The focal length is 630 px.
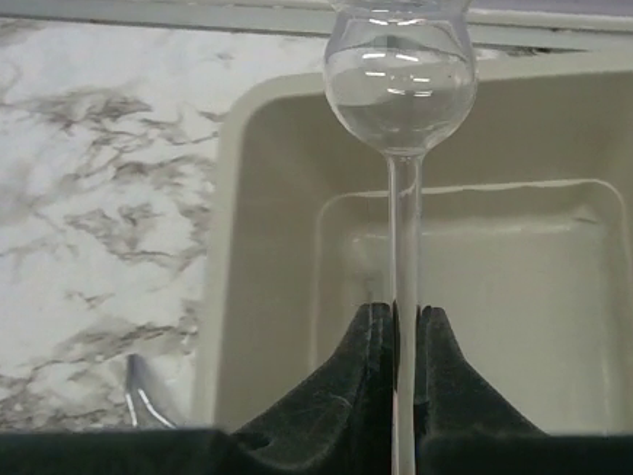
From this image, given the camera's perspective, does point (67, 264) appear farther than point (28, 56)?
No

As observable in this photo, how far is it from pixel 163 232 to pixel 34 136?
0.143m

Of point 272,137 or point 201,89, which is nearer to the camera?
point 272,137

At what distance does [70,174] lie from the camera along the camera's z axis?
50.3 centimetres

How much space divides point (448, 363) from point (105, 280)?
397mm

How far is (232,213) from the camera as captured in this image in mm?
284

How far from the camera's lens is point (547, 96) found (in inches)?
10.97

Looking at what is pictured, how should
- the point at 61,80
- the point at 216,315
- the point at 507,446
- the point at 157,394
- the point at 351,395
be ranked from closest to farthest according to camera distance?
the point at 507,446
the point at 351,395
the point at 216,315
the point at 157,394
the point at 61,80

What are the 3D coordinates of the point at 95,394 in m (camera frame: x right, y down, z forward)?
(-0.140, 0.101, 0.438)

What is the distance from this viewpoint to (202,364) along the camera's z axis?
0.266 metres

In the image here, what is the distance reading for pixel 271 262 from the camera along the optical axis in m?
0.314

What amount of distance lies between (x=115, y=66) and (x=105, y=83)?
0.054 feet

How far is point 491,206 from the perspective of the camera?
0.380 meters

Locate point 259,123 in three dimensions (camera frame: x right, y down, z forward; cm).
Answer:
(-2.5, -5.3, 30.2)

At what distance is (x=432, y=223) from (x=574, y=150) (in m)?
0.109

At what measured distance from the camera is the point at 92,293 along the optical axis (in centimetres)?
46.4

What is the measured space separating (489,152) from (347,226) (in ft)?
0.364

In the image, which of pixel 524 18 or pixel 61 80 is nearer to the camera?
pixel 524 18

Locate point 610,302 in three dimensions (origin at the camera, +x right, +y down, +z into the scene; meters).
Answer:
(0.175, 0.039, 0.353)

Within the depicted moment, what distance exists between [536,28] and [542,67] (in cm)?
20.2

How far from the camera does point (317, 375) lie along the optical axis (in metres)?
0.101

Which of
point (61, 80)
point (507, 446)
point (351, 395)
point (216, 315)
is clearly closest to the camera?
point (507, 446)

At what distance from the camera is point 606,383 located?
0.343 metres
